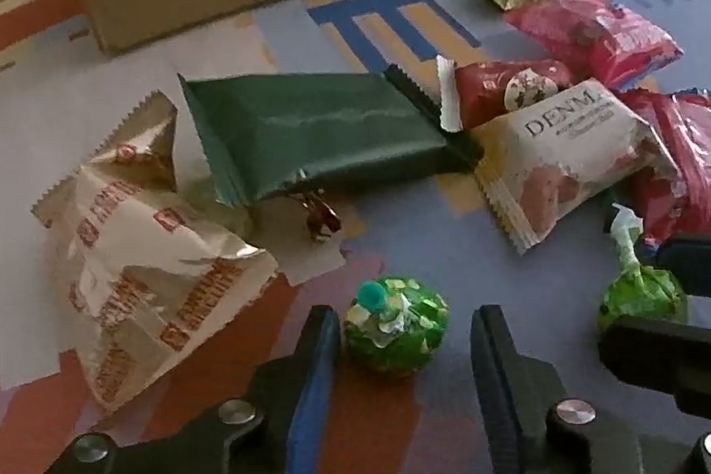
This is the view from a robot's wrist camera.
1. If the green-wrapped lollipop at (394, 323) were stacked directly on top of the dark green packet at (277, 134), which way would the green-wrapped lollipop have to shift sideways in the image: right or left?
left
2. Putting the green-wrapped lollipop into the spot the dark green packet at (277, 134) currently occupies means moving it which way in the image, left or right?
left
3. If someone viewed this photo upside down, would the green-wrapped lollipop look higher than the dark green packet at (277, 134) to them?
yes
